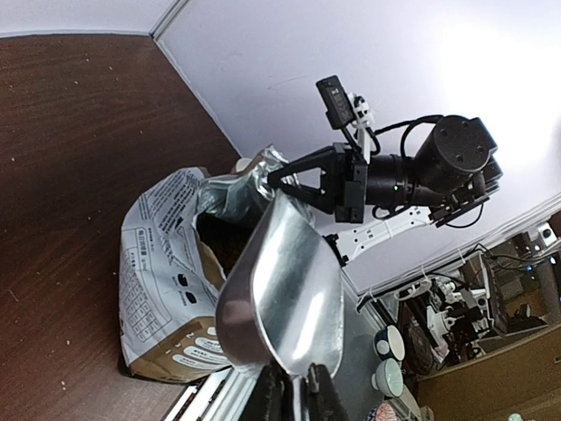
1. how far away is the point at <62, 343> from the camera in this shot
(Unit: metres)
0.28 metres
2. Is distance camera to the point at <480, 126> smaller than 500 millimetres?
Yes
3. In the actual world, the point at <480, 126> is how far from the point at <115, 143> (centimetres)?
55 centimetres
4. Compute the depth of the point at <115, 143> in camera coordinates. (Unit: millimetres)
488 millimetres
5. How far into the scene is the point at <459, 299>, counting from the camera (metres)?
1.15 metres
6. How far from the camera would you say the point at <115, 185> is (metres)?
0.45 metres
